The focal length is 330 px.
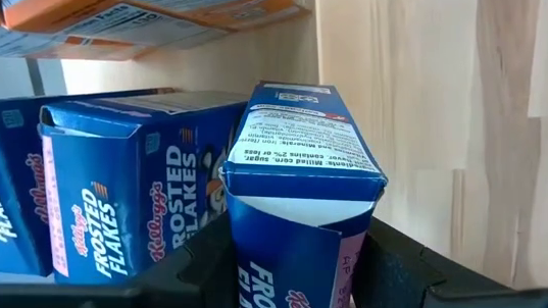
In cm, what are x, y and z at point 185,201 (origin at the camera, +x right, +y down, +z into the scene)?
(-3.4, 1.8, 12.5)

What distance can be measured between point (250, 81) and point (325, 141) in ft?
0.430

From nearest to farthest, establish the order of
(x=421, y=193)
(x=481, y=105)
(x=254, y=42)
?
(x=254, y=42)
(x=481, y=105)
(x=421, y=193)

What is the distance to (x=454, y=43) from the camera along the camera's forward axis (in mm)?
299

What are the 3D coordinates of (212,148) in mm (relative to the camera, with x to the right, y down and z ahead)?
(-26, -2, 138)

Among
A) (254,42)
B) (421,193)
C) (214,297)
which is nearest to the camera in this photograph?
(214,297)

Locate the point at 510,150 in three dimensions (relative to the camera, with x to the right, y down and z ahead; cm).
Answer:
(21.6, -0.3, 30.5)

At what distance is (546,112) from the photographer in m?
0.291

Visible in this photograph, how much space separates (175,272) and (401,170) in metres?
0.314

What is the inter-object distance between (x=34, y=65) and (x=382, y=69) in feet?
5.894

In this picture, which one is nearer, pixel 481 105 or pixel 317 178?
pixel 317 178

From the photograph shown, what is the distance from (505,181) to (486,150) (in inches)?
1.36

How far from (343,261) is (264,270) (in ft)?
0.061

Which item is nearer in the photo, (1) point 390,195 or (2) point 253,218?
(2) point 253,218

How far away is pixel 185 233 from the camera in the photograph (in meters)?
0.127

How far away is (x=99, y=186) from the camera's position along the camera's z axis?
103mm

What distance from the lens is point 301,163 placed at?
75 mm

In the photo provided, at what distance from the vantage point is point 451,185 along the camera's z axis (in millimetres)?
326

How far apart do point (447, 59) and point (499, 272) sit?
21.9 centimetres

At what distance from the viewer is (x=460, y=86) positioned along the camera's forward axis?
12.01 inches

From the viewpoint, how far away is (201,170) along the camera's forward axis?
0.132 metres

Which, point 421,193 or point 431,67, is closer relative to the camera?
point 431,67

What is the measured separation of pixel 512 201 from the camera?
0.314 meters
